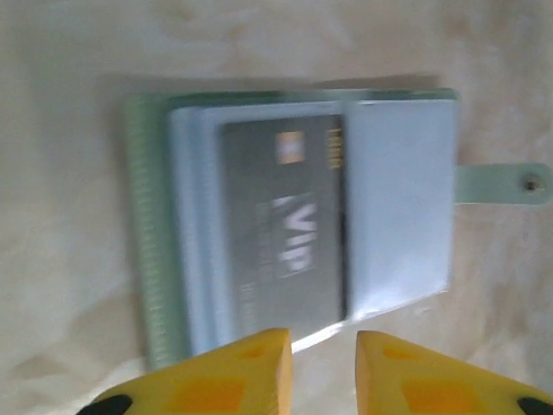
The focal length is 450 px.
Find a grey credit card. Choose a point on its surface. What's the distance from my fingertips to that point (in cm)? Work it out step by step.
Where the fingertips would meet: pixel (324, 351), depth ≈ 9.4 cm
Grey credit card: pixel (284, 162), depth ≈ 15.7 cm
Ahead = object depth − fingertip depth = 15.7 − 9.4 = 6.3 cm
Right of the fingertips ≈ -1.4 cm
Down from the fingertips ≈ -4.4 cm
Straight-line distance = √(ahead² + right² + down²) = √(6.3² + (-1.4)² + (-4.4)²) = 7.8 cm
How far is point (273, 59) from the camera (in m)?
0.17
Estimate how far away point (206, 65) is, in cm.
14.9
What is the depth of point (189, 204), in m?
0.14
